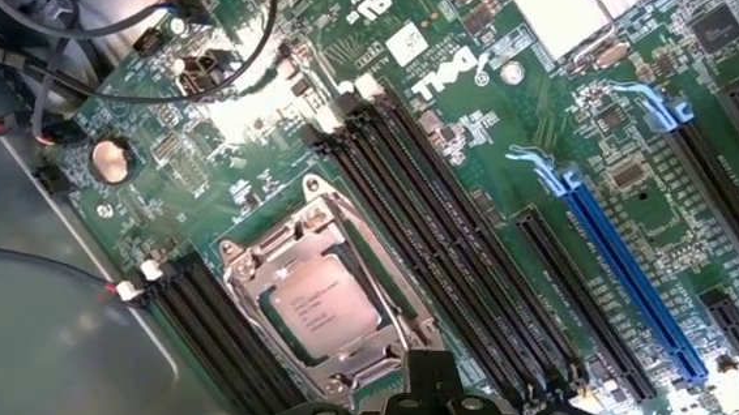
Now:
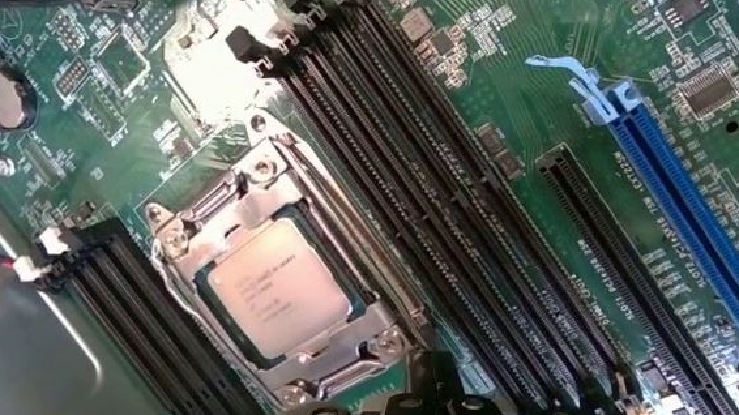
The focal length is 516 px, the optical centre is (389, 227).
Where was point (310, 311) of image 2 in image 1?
[349, 322]
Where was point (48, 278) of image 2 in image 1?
[142, 298]
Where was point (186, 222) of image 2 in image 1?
[254, 255]
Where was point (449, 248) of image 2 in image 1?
[452, 276]
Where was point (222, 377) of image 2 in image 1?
[276, 374]
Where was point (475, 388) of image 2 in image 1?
[471, 378]
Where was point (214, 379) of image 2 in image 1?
[269, 375]
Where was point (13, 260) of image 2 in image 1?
[114, 284]
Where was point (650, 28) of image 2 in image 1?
[588, 131]
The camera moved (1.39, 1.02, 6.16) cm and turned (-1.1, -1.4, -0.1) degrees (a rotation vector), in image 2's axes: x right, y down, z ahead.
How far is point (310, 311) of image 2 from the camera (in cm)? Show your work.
Same point in image 1: (349, 322)
Lens distortion: small
Corrected for the turn = (349, 322) rotated by (1.1, 1.4, 0.1) degrees = (362, 312)
Parallax in x = 362 − 310 = 52 px
Pixels from centre = 362 − 389 = -27 px
Depth = (focal length × move right − pixels from centre × move ahead) ÷ parallax = (516 × 1.39 − (-27) × 6.16) ÷ 52 = (717.24 − (-166.32)) ÷ 52 = 883.56 ÷ 52 = 17.0 cm
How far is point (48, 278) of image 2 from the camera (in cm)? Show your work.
Same point in image 1: (142, 298)
Lens distortion: small
Corrected for the turn = (142, 298) rotated by (1.1, 1.4, 0.1) degrees = (158, 287)
Parallax in x = 158 − 48 = 110 px
Pixels from centre = 158 − 389 = -231 px
Depth = (focal length × move right − pixels from centre × move ahead) ÷ parallax = (516 × 1.39 − (-231) × 6.16) ÷ 110 = (717.24 − (-1422.96)) ÷ 110 = 2140.2 ÷ 110 = 19.5 cm
